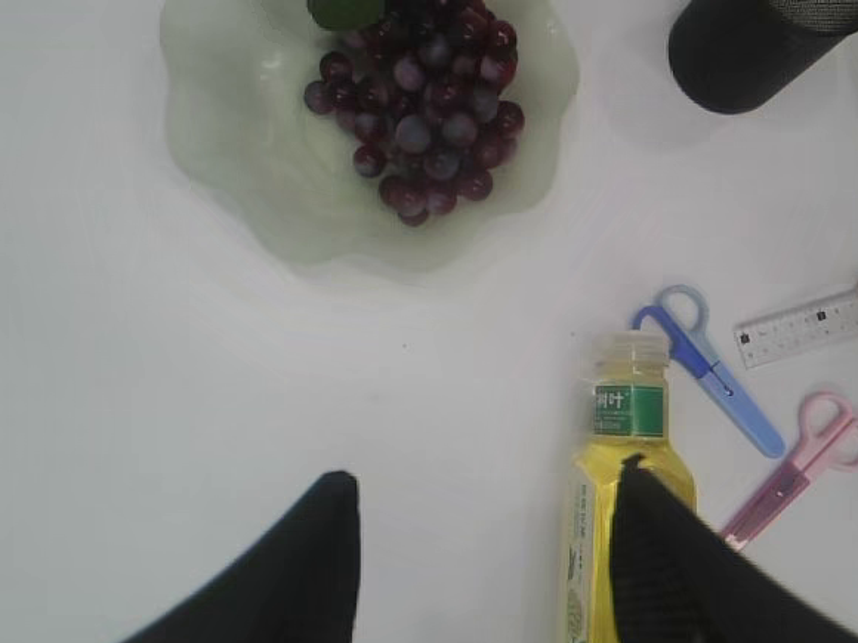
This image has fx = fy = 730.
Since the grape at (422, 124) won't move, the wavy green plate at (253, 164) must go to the right in the image to meet it.
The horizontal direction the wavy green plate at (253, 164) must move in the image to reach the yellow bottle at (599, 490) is right.
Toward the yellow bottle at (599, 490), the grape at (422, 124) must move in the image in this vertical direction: down.
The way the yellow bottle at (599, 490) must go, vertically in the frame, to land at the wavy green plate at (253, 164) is up.
